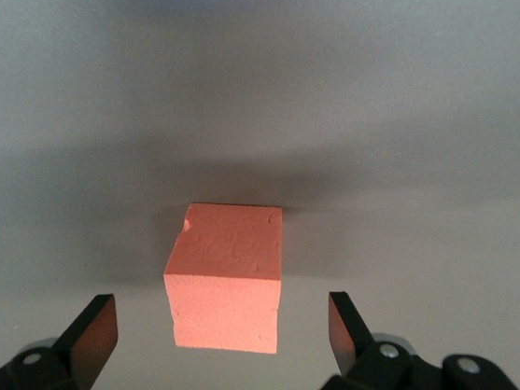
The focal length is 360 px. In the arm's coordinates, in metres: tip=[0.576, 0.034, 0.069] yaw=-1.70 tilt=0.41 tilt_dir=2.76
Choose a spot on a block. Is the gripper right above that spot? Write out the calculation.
Block: pixel (224, 276)
Going straight down, the gripper lands at: (242, 198)
Offset right in the picture ≈ -0.004 m
Offset up in the picture ≈ -0.010 m
Picture right, in the arm's axes = (cos(yaw), sin(yaw)) = (cos(-1.70), sin(-1.70)) = (-0.129, -0.992)
Picture up, in the arm's axes = (-sin(yaw), cos(yaw)) = (0.992, -0.129)
Move = offset right × picture right + offset up × picture up = -0.004 × (-0.129, -0.992) + (-0.010) × (0.992, -0.129) = (-0.009, 0.005) m
Target = tip + move = (0.576, 0.034) + (-0.009, 0.005) = (0.567, 0.039) m
Distance to move = √((-0.009)² + 0.005²) = 0.010 m
Lined up (within 0.02 m)? 0.010 < 0.02, so yes
